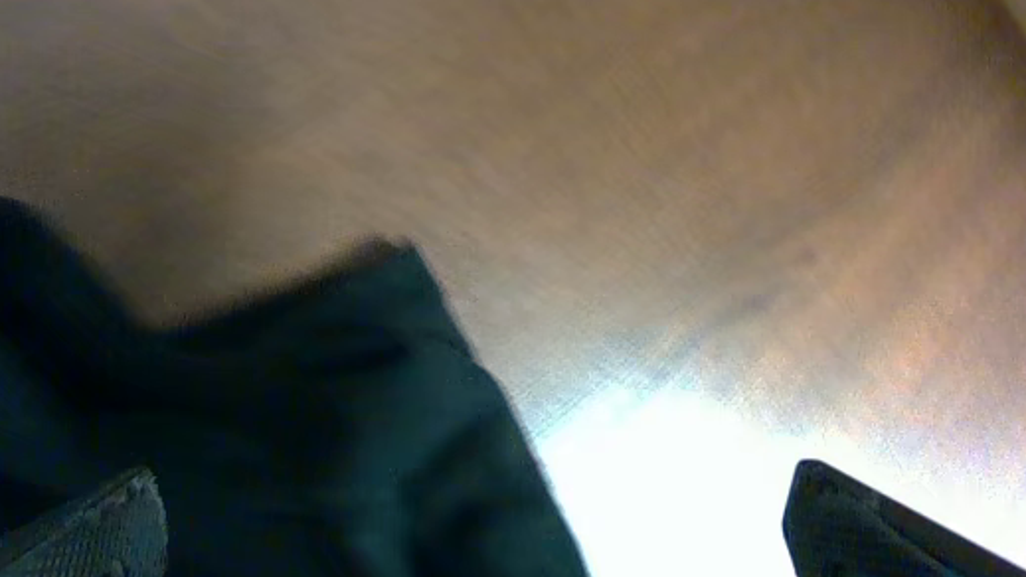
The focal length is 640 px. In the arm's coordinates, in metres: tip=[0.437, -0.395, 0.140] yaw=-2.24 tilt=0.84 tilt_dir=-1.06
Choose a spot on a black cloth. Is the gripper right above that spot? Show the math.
Black cloth: pixel (309, 410)
Where the gripper would land: (334, 486)
Gap right in the image ≈ -0.008 m
Gap up in the image ≈ 0.022 m
Image right, in the arm's axes = (cos(yaw), sin(yaw)) = (cos(-2.24), sin(-2.24)) = (-0.620, -0.784)
Image up, in the arm's axes = (-sin(yaw), cos(yaw)) = (0.784, -0.620)
Move = gap right * image right + gap up * image up = -0.008 * (-0.620, -0.784) + 0.022 * (0.784, -0.620) = (0.022, -0.007) m
New position = tip + move = (0.437, -0.395) + (0.022, -0.007) = (0.459, -0.402) m
Length of the move = sqrt(0.022^2 + (-0.007)^2) = 0.023 m
Lined up (within 0.02 m)? 0.023 >= 0.02, so no
